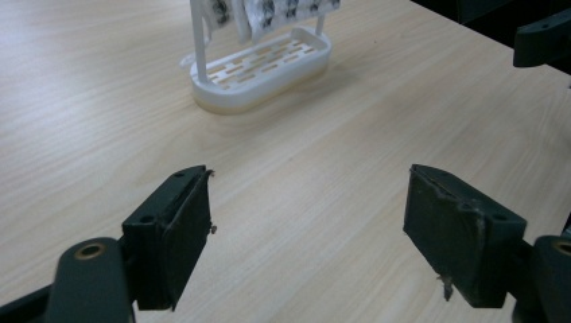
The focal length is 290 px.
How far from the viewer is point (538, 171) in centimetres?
27.4

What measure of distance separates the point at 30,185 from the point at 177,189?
20.2 cm

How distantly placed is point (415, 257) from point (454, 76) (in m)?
0.264

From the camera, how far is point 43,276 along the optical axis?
0.169m

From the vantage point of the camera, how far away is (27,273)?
0.169 meters

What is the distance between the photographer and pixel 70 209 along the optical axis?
19.6 cm

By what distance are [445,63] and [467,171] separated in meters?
0.183

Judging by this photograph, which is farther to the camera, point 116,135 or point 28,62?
point 28,62

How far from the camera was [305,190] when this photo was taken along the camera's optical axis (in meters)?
0.229

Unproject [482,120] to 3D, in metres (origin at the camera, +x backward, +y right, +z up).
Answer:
(-0.313, 0.213, 0.045)

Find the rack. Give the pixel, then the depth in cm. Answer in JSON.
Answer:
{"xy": [263, 63], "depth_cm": 30.9}

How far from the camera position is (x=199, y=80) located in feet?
0.834

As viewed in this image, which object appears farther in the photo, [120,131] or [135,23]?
[135,23]

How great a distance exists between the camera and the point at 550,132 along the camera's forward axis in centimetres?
31.3

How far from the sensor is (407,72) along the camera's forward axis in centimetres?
35.6

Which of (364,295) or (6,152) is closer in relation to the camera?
(364,295)

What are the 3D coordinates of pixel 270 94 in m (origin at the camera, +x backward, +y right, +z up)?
(-0.285, -0.015, 0.065)

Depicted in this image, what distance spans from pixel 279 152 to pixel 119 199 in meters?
0.126
